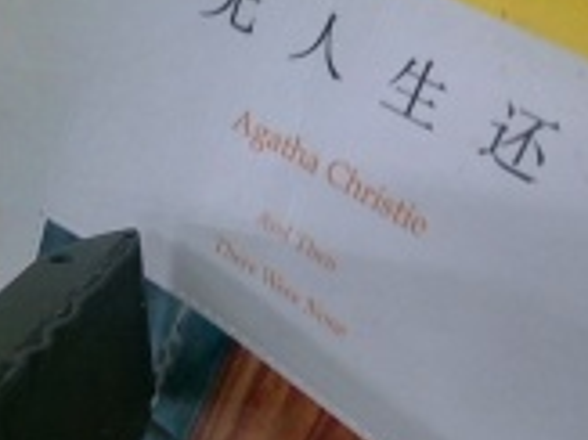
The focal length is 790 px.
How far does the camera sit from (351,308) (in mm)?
89

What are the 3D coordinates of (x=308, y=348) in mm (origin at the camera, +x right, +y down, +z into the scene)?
(2, 15, 92)

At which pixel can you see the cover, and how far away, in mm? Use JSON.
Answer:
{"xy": [488, 156], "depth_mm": 78}

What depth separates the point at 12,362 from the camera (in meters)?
0.07

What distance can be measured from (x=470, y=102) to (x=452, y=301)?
0.02m

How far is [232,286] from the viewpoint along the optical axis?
96 mm

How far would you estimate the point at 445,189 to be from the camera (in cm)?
8.1

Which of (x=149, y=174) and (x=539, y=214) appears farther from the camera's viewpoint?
(x=149, y=174)

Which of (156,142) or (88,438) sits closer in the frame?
(88,438)

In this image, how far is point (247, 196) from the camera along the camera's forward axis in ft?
0.31

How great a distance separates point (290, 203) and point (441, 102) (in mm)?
22

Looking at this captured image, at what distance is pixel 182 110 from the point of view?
97 millimetres

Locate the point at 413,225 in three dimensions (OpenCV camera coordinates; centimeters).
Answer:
(1.3, 0.1, 8.4)

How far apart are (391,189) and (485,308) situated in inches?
0.64

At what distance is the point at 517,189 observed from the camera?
7.7 centimetres

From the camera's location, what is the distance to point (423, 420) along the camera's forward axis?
0.09m

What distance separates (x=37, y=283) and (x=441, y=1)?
49 millimetres
